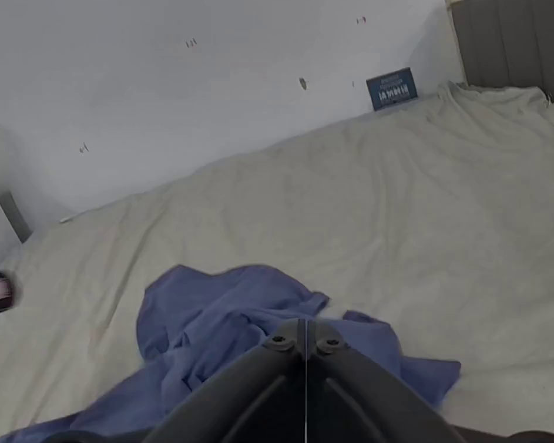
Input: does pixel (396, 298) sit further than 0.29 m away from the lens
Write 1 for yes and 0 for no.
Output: 1
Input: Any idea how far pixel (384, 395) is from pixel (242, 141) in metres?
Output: Just about 1.229 m.
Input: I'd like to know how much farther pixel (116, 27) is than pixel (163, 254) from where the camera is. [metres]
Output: Estimated 0.380 m.
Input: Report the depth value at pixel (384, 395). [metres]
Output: The depth is 0.070 m.
